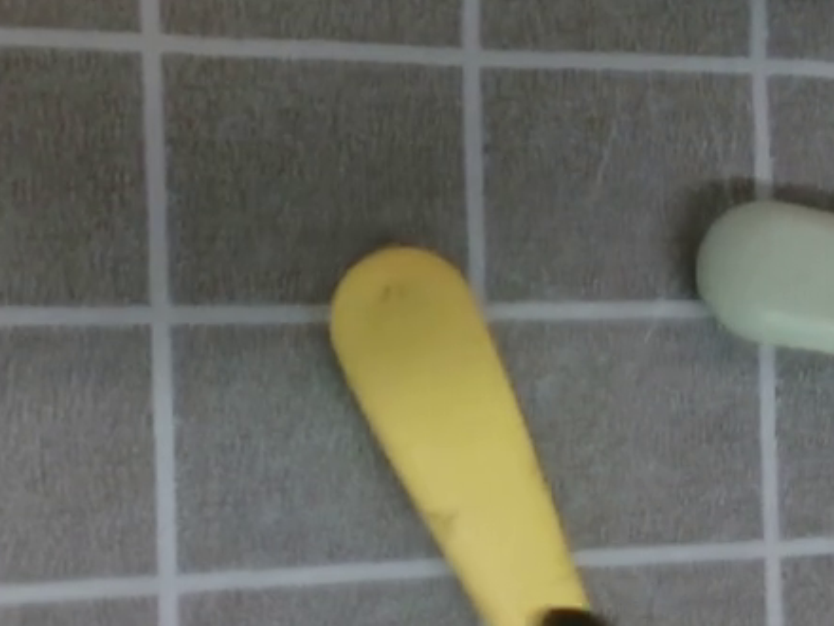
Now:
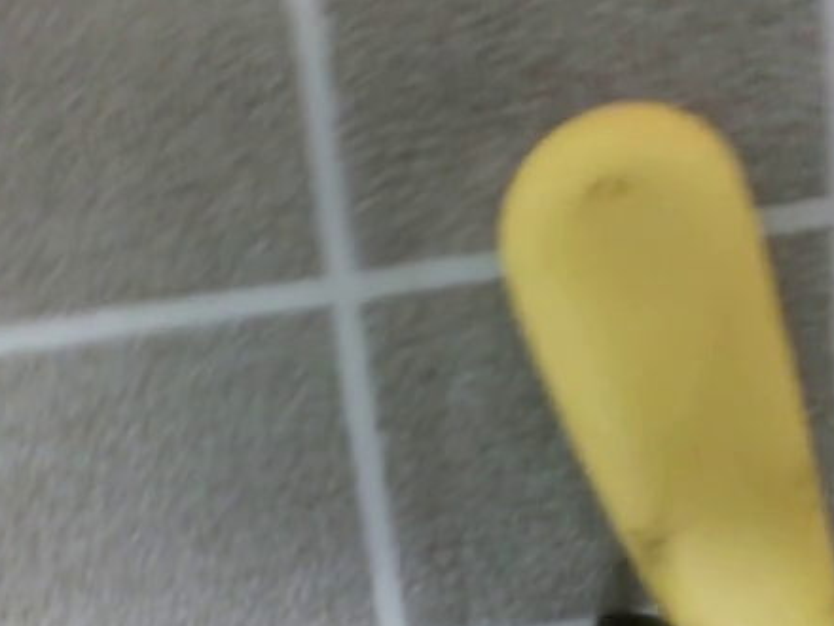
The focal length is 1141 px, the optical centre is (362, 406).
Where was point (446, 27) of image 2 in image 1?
[240, 167]
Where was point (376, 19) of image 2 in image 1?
[195, 156]
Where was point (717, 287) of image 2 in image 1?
[400, 328]
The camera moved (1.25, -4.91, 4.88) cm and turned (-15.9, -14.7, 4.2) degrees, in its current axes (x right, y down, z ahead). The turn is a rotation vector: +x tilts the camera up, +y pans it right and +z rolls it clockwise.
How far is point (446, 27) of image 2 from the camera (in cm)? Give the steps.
In image 1: (240, 167)
Lens distortion: small
Without the rotation = (240, 167) rotated by (15.9, 14.7, -4.2) degrees = (507, -197)
Disparity in y = -197 - 27 = -224 px
Pixels from centre = -197 - 406 = -603 px
Depth = (focal length * move down - pixels from centre * move ahead) / disparity = (1141 * (-4.91) - (-603) * 4.88) / (-224) = (-5602.31 - (-2942.64)) / (-224) = -2659.67 / (-224) = 11.9 cm
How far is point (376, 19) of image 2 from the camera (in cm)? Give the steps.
In image 1: (195, 156)
Lens distortion: small
Without the rotation = (195, 156) rotated by (15.9, 14.7, -4.2) degrees = (457, -202)
Disparity in y = -202 - 19 = -221 px
Pixels from centre = -202 - 406 = -608 px
Depth = (focal length * move down - pixels from centre * move ahead) / disparity = (1141 * (-4.91) - (-608) * 4.88) / (-221) = (-5602.31 - (-2967.04)) / (-221) = -2635.27 / (-221) = 11.9 cm
